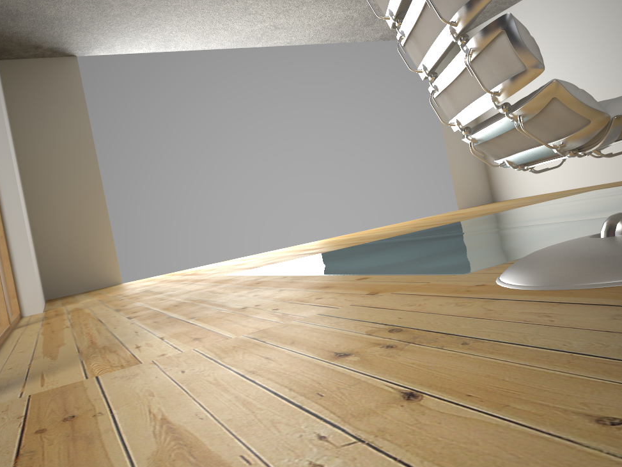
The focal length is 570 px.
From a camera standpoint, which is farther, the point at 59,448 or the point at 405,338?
the point at 405,338

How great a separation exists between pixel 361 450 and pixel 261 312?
3.67 ft

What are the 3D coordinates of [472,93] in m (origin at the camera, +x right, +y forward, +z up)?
(0.35, 1.23, 0.31)

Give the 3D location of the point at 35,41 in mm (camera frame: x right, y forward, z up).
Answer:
(-2633, 5384, 1830)

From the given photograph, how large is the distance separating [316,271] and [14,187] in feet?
7.64

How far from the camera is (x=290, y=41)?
684 cm

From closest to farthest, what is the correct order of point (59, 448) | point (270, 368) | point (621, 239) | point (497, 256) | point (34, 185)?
1. point (59, 448)
2. point (270, 368)
3. point (621, 239)
4. point (497, 256)
5. point (34, 185)

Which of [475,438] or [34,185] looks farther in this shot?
[34,185]

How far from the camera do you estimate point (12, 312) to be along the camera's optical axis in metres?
3.38

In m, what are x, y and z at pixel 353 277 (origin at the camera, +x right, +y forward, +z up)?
(0.16, 2.08, -0.16)

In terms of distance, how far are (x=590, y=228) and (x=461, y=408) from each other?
5.75 feet

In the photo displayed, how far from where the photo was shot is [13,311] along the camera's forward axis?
3.49m

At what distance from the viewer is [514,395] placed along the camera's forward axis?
611 mm

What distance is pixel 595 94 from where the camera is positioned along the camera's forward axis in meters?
6.40

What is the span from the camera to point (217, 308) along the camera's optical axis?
199cm

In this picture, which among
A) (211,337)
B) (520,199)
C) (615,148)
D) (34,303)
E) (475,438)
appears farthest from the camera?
(520,199)

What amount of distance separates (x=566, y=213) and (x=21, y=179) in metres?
4.79

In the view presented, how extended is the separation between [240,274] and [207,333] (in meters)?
2.13

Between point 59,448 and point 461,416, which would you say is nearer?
point 461,416

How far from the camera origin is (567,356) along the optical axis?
70 centimetres

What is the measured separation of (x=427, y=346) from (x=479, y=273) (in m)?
0.71

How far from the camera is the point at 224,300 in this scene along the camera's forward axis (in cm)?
218

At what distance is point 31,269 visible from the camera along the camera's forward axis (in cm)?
376
